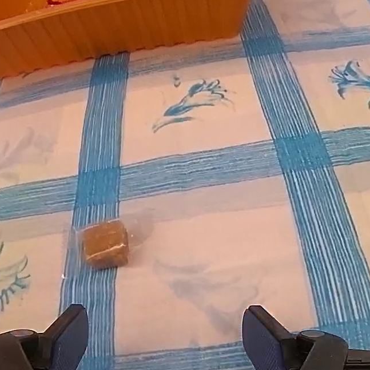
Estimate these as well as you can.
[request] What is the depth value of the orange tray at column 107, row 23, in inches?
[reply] Around 11.3 in.
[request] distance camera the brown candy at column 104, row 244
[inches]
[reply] Around 8.2 in.
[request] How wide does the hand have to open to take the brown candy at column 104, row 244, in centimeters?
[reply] Around 2.5 cm.
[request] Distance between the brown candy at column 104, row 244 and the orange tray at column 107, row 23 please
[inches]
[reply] Around 6.8 in.
